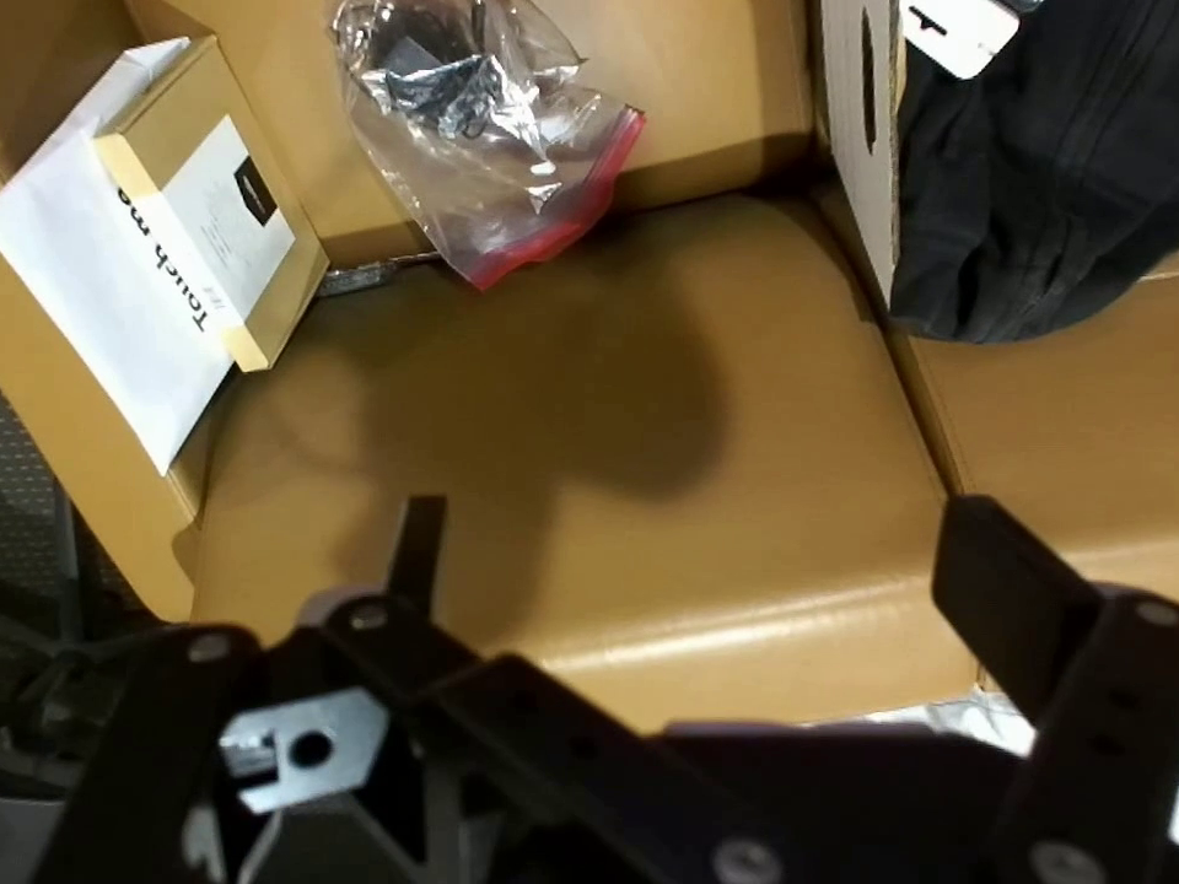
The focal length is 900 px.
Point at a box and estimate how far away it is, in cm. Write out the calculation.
Location: (184, 149)
Edge pixels: (152, 86), (284, 343)
Apparent span = sqrt((284 - 152)**2 + (343 - 86)**2) = 289 px
True span ~ 22.8 cm
Depth = focal length * true span / apparent span = 900 * 22.8 / 289 = 71.0 cm
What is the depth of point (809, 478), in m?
0.630
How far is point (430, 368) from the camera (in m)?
0.782
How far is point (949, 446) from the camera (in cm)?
62.1
